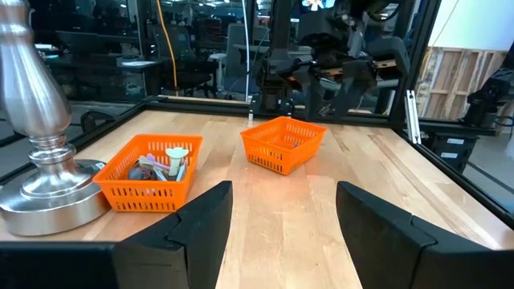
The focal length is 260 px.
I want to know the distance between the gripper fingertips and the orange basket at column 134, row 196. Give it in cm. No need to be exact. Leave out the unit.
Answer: 28
